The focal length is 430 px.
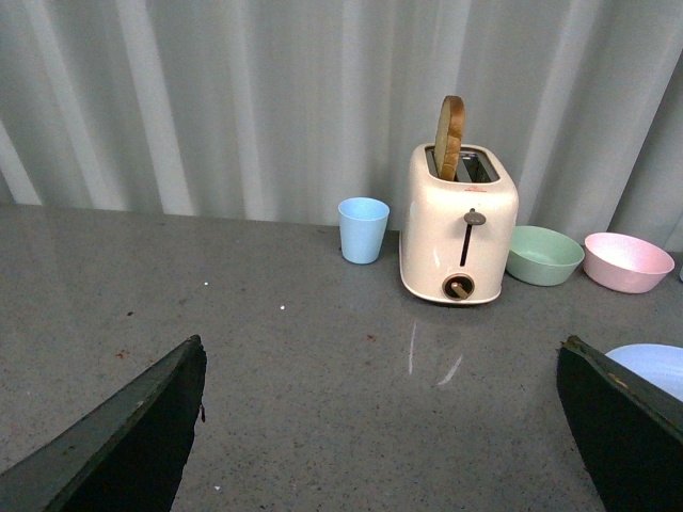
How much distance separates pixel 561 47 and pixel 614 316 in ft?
1.237

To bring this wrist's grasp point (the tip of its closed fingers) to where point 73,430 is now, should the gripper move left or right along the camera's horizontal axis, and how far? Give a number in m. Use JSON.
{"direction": "left", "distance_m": 0.051}

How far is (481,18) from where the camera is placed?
596 millimetres

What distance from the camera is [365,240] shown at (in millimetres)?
635

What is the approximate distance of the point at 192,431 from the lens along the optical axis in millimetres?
92

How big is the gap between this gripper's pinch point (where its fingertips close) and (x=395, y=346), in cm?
41.8

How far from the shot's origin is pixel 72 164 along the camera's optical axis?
78.0 cm

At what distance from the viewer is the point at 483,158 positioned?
2.033 feet

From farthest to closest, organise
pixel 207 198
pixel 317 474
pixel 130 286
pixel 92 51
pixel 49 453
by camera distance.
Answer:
pixel 207 198
pixel 92 51
pixel 130 286
pixel 317 474
pixel 49 453

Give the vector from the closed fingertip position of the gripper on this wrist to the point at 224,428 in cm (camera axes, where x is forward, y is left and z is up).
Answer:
(30.2, 12.0, -13.7)

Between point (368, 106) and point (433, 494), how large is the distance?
0.540 metres

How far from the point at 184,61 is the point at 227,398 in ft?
1.713

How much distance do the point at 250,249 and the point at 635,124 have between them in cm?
60.7

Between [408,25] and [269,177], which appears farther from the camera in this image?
[269,177]

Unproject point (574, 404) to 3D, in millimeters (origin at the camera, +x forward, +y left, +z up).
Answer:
(93, -51, -31)

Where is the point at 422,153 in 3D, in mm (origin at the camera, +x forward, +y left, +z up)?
(619, -118, 159)

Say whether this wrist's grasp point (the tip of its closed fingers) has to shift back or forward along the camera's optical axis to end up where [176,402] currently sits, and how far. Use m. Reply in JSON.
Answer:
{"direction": "back", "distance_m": 0.019}

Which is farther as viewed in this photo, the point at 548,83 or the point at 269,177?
the point at 269,177

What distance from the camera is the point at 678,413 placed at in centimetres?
7.3

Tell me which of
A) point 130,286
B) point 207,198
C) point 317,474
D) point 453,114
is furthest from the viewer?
point 207,198

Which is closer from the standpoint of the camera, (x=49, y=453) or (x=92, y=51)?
(x=49, y=453)

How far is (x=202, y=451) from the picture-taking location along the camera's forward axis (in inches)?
15.00

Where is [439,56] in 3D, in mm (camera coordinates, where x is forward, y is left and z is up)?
(616, -142, 300)

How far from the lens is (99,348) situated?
0.489 m

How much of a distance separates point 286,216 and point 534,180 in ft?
1.426

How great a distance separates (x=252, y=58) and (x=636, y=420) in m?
0.666

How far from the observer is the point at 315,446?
1.279 feet
